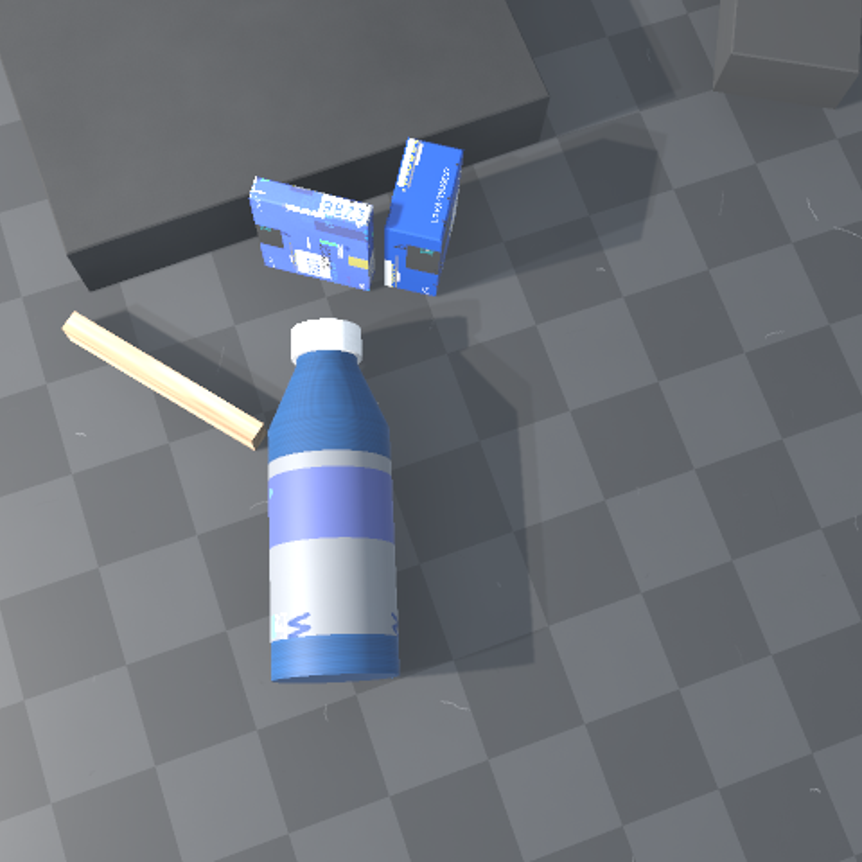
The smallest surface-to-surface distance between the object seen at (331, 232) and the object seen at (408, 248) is 0.6 centimetres.
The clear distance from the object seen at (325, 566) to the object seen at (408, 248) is 3.3 centimetres.
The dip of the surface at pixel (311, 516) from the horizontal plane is 16 degrees.
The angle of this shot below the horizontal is 75 degrees.
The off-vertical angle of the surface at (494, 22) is 90 degrees.
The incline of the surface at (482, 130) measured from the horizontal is 90 degrees.
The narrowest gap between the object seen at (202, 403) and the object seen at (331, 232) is 6.7 centimetres.
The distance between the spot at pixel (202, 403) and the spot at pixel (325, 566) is 10.1 centimetres.
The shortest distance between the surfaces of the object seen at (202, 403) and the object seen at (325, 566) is 0.6 centimetres.
